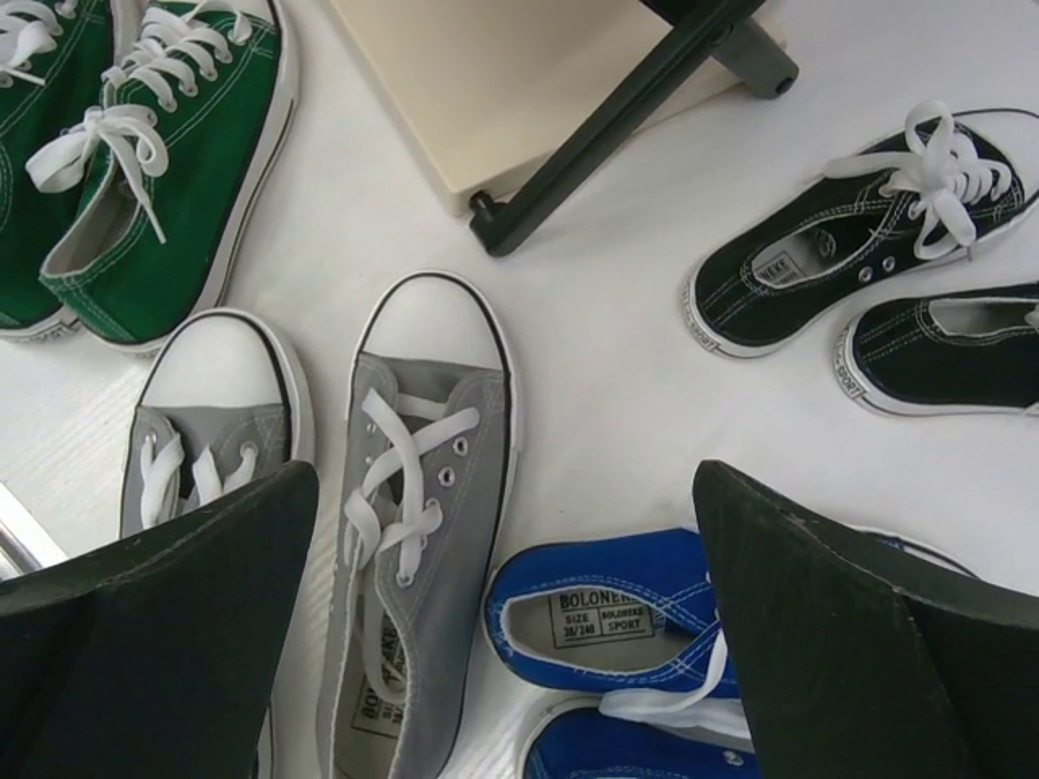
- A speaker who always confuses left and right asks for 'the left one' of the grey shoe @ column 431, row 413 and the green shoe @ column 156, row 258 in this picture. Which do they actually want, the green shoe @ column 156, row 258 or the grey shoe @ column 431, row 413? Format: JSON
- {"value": "the grey shoe"}
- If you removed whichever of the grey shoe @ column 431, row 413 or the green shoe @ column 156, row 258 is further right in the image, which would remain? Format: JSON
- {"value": "the green shoe"}
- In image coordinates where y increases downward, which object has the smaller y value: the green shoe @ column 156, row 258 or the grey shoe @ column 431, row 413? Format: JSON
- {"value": "the green shoe"}
